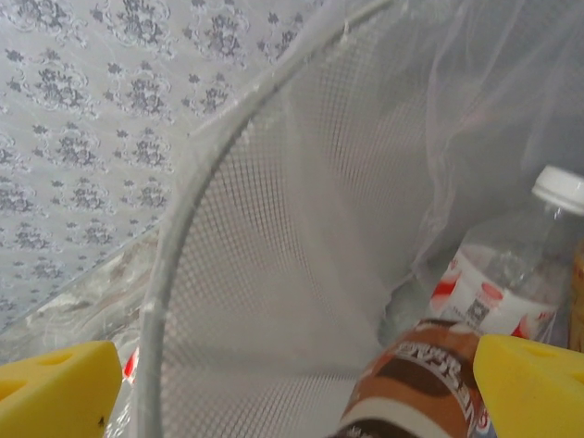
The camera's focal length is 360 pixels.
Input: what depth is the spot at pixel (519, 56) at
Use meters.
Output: 0.164 meters
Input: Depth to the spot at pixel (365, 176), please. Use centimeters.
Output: 21.1 centimeters
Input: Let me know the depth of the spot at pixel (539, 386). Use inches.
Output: 2.8 inches
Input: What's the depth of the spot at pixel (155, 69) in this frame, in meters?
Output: 0.407 meters
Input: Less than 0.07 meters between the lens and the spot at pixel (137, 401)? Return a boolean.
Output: False
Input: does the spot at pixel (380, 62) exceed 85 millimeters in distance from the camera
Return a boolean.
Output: True
